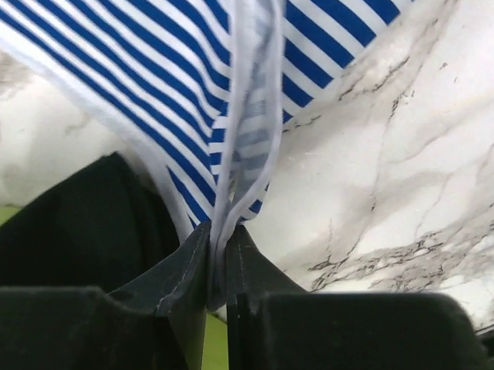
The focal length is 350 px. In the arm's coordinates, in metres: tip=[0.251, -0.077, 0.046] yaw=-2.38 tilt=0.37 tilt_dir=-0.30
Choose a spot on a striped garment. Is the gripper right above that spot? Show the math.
Striped garment: at (190, 63)
Where the gripper would land: (238, 188)
Gap right in the image: about -0.020 m
Gap up in the image: about 0.062 m
Image right, in the arm's axes = (cos(yaw), sin(yaw)) = (cos(-2.38), sin(-2.38)) = (-0.724, -0.690)
Image up, in the arm's axes = (-sin(yaw), cos(yaw)) = (0.690, -0.724)
Move = gap right * image right + gap up * image up = -0.020 * (-0.724, -0.690) + 0.062 * (0.690, -0.724) = (0.057, -0.031) m
Goal = tip + move = (0.251, -0.077) + (0.057, -0.031) = (0.308, -0.108) m
Distance to move = sqrt(0.057^2 + (-0.031)^2) = 0.065 m
Lined up (within 0.02 m)? 0.065 >= 0.02, so no
